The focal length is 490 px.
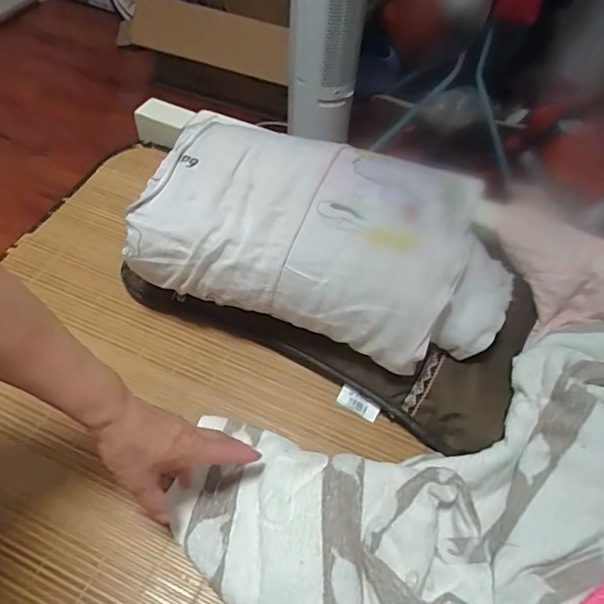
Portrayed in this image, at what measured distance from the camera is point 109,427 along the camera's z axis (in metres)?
0.399

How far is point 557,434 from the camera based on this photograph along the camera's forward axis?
53.4 centimetres

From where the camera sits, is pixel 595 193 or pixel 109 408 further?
pixel 595 193

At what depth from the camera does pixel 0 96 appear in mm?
1533

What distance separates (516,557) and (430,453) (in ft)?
0.410

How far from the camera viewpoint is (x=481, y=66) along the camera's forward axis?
1250mm

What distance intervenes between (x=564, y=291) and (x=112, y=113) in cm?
142.3

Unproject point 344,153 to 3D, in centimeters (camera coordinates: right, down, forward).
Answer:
(5.2, -18.2, 59.7)

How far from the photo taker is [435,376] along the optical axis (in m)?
0.570

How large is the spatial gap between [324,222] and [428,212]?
0.121 m

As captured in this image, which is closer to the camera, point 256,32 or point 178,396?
point 178,396

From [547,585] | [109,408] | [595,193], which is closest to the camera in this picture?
[109,408]

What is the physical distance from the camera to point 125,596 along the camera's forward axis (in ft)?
1.574

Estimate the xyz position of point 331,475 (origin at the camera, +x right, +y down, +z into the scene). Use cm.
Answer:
(3.0, 17.6, 51.0)

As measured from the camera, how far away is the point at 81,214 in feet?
2.470

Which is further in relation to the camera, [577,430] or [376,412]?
[376,412]

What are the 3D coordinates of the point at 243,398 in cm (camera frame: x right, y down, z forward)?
(-7.0, 11.6, 59.9)

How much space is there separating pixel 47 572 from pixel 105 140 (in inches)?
49.41

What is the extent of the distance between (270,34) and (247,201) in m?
0.899

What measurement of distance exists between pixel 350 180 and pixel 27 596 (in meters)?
0.533

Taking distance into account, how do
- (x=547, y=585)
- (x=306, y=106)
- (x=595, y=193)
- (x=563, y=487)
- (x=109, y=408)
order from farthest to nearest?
(x=595, y=193)
(x=306, y=106)
(x=563, y=487)
(x=547, y=585)
(x=109, y=408)

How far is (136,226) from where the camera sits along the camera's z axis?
0.548m

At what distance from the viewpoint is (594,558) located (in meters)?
0.467
